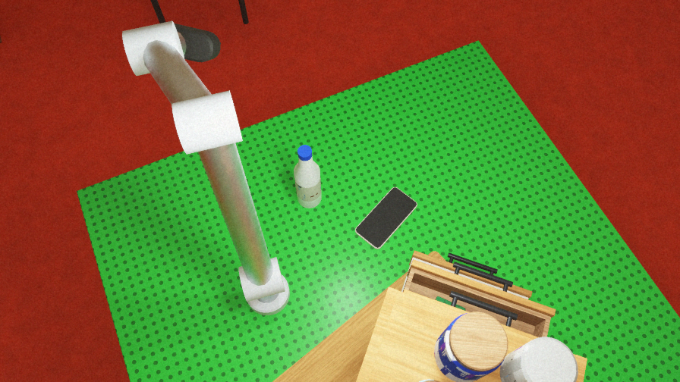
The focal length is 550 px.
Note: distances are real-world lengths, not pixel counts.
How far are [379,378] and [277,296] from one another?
0.456 m

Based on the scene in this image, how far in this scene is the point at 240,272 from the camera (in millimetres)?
1115

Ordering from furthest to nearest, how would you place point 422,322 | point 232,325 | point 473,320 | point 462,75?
1. point 462,75
2. point 232,325
3. point 422,322
4. point 473,320

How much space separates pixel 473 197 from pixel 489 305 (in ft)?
1.632

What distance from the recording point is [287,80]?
8.469 feet

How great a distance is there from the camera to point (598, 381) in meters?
1.175

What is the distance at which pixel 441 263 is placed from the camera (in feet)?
3.915

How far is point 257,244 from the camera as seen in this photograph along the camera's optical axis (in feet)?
3.288

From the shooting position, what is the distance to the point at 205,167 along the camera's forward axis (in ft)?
2.723

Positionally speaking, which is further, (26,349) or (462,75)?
(26,349)

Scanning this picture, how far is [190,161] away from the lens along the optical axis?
140.2 cm

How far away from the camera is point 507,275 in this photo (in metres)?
1.276

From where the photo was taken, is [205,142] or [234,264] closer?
[205,142]

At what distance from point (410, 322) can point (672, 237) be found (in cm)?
188.8

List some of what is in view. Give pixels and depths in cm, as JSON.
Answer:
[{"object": "phone", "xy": [385, 217], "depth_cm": 132.9}, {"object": "bottle", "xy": [307, 179], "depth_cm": 121.4}, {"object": "jar", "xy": [471, 347], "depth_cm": 71.1}]

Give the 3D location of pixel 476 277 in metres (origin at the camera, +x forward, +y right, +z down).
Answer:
(1.182, 0.296, 0.188)

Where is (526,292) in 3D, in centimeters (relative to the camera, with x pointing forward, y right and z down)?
(116.6, 39.7, 21.8)

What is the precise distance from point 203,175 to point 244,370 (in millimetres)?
493
